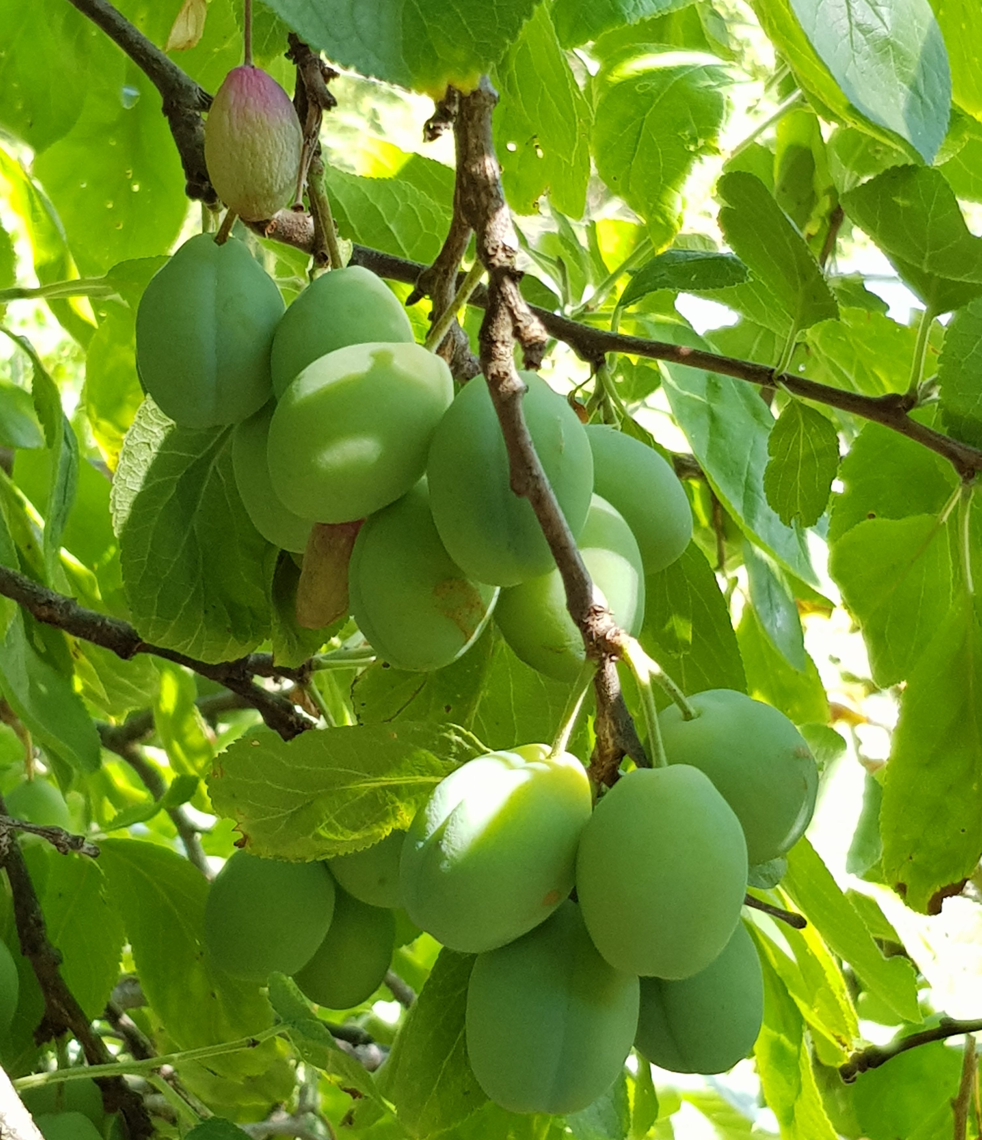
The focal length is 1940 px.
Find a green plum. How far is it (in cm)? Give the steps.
Location: (661, 871)
Endpoints: (656, 976), (670, 766)
Size in pixels = √((670 − 656)² + (976 − 766)²) = 210 px
Real size ≈ 3.6 cm
Depth = focal length × real size ÷ size in pixels = 1940 × 3.6 ÷ 210 = 33.3 cm
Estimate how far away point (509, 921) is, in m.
0.340
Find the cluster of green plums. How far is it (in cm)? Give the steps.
Location: (401, 457)
Endpoints: (146, 293), (643, 612)
Size in pixels = √((643 − 146)² + (612 − 293)²) = 591 px
Real size ≈ 11.0 cm
Depth = focal length × real size ÷ size in pixels = 1940 × 11.0 ÷ 591 = 36.1 cm
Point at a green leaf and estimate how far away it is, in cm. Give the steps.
Location: (334, 784)
Endpoints: (215, 809), (482, 750)
Size in pixels = √((482 − 215)² + (809 − 750)²) = 273 px
Real size ≈ 5.4 cm
Depth = focal length × real size ÷ size in pixels = 1940 × 5.4 ÷ 273 = 38.4 cm
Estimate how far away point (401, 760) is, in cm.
37.9
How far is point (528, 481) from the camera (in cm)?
32.6
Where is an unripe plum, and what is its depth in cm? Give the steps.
Location: (548, 1018)
Endpoints: (532, 1112), (571, 902)
Size in pixels = √((571 − 532)² + (1112 − 902)²) = 214 px
Real size ≈ 3.9 cm
Depth = focal length × real size ÷ size in pixels = 1940 × 3.9 ÷ 214 = 35.4 cm
